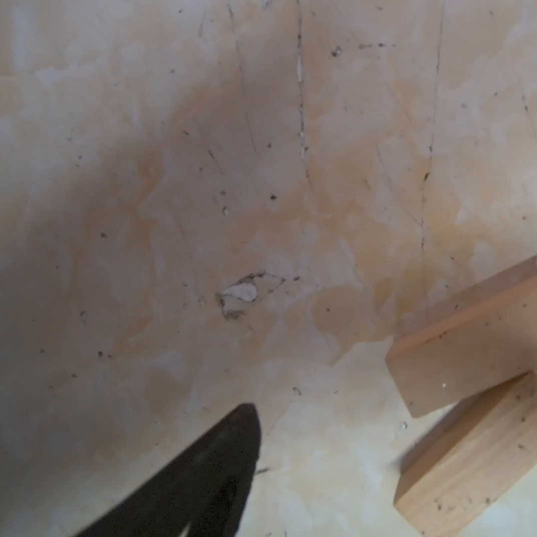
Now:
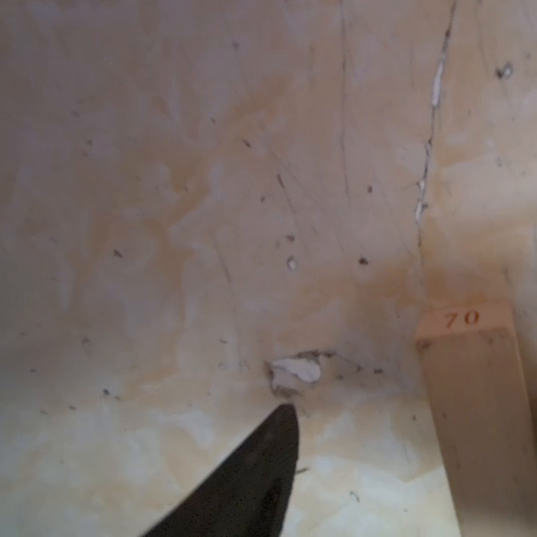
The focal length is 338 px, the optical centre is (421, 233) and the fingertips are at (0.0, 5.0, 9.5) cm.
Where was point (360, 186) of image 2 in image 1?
[263, 145]
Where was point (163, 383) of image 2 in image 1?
[143, 333]
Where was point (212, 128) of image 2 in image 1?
[162, 127]
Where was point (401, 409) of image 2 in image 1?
[318, 305]
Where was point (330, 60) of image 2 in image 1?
[232, 68]
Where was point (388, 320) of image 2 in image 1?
[297, 237]
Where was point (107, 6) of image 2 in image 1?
[88, 64]
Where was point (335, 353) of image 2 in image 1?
[265, 272]
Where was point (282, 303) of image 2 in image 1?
[223, 243]
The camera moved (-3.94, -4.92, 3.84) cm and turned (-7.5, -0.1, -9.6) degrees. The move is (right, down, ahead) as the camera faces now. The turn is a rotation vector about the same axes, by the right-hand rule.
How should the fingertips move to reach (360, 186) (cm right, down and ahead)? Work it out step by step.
In image 1: (263, 145)
Lens distortion: small
Corrected for the turn = (263, 145) rotated by (7.5, 0.1, 9.6) degrees = (277, 69)
Parallax in y = 69 - 186 = -117 px
Pixels from centre = 69 - 233 = -164 px
Depth = (focal length × move down - pixels from centre × move ahead) / parallax = (338 × (-4.92) - (-164) × 3.84) / (-117) = (-1662.96 - (-629.76)) / (-117) = -1033.2 / (-117) = 8.8 cm
Right of the camera = (x - centre x) × depth / focal length = (360 - 421) × 8.8 / 338 = -1.6 cm
Down from the camera = (y - centre y) × depth / focal length = (186 - 233) × 8.8 / 338 = -1.2 cm
Offset = (right, down, depth) - fingertips = (-1.6, -1.2, 8.8) - (0.0, 5.0, 9.5) = (-1.6, -6.2, -0.7) cm
Between the fingers? no
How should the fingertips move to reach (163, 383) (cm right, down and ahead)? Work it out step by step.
In image 1: (143, 333)
Lens distortion: small
Corrected for the turn = (143, 333) rotated by (7.5, 0.1, 9.6) degrees = (141, 240)
Parallax in y = 240 - 383 = -143 px
Pixels from centre = 240 - 233 = 7 px
Depth = (focal length × move down - pixels from centre × move ahead) / parallax = (338 × (-4.92) - 7 × 3.84) / (-143) = (-1662.96 - 26.88) / (-143) = -1689.84 / (-143) = 11.8 cm
Right of the camera ≈ -9.0 cm
Down from the camera ≈ 4.9 cm
Offset = (right, down, depth) - fingertips = (-9.0, 4.9, 11.8) - (0.0, 5.0, 9.5) = (-9.0, -0.1, 2.3) cm
Between the fingers? no
